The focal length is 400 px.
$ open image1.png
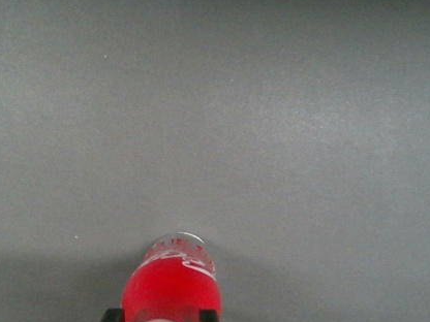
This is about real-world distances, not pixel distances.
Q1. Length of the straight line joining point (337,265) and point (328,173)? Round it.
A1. about 7 cm

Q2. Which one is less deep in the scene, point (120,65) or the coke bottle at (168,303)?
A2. the coke bottle at (168,303)

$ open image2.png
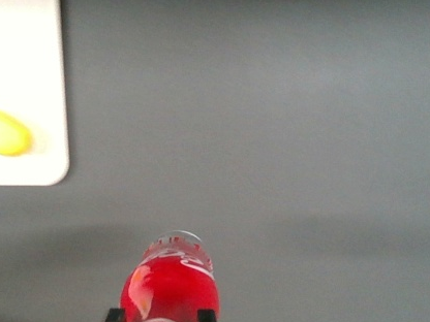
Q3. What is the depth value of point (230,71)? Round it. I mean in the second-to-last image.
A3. about 32 cm

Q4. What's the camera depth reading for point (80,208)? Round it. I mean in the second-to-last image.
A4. about 30 cm

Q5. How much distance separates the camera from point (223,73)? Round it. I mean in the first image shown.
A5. about 31 cm

